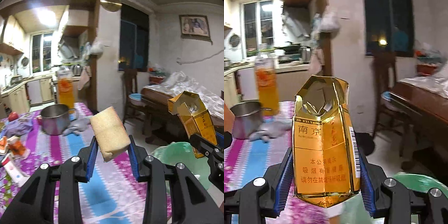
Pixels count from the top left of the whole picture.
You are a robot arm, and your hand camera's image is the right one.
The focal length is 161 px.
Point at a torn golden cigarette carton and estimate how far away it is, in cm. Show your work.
Location: (324, 149)
Endpoints: (292, 143), (356, 140)
Apparent size = √((356 - 292)² + (143 - 140)²) = 64 px
Physical size ≈ 4.4 cm
Distance from the camera = focal length × physical size / apparent size = 161 × 4.4 / 64 = 11.1 cm
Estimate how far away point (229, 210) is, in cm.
6.0
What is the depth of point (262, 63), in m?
0.562
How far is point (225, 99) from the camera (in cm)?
198.7
